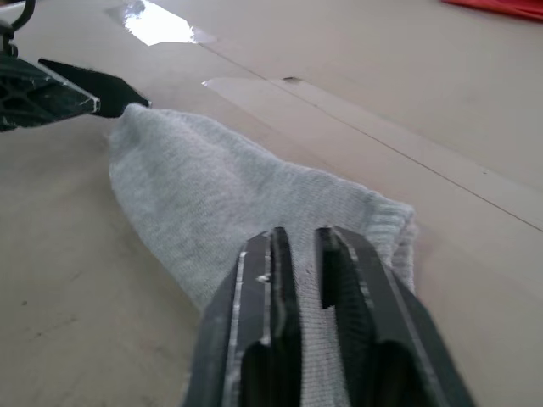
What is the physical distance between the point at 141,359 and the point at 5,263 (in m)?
0.09

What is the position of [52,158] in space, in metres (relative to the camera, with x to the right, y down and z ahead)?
(-0.138, -0.028, 0.206)

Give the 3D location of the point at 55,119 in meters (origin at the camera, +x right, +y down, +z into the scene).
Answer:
(-0.122, -0.047, 0.185)

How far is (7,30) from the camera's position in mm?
171

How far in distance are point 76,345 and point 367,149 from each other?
167 millimetres

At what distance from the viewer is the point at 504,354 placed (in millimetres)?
110

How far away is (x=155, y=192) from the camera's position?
0.522 feet

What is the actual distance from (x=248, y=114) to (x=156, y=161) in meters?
0.08

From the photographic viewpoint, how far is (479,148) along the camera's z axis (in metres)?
0.18

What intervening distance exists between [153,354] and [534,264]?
0.15 m

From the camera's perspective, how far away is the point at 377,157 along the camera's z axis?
183 millimetres

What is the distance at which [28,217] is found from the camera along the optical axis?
0.17 metres

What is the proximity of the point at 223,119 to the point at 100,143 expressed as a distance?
0.267ft

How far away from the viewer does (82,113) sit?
0.626 ft

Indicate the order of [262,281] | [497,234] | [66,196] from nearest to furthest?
[262,281], [497,234], [66,196]

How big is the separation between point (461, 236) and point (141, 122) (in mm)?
169

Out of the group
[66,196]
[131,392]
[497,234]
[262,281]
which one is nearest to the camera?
[262,281]

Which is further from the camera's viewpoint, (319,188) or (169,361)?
(319,188)

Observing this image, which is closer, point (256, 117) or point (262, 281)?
point (262, 281)

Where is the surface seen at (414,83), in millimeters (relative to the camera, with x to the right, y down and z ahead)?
(102, -85, 234)

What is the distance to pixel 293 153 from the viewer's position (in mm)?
192

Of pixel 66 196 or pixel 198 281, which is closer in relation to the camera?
pixel 198 281

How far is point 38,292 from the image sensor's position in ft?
0.46
